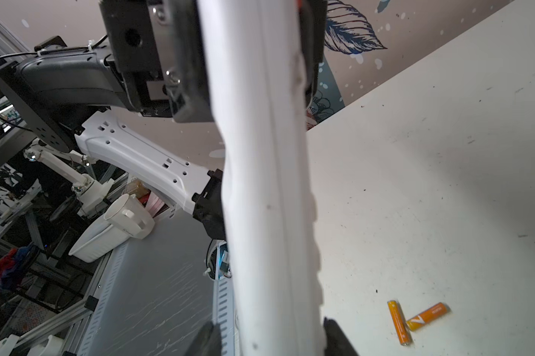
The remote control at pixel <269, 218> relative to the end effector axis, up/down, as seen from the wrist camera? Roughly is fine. up: 59 millimetres
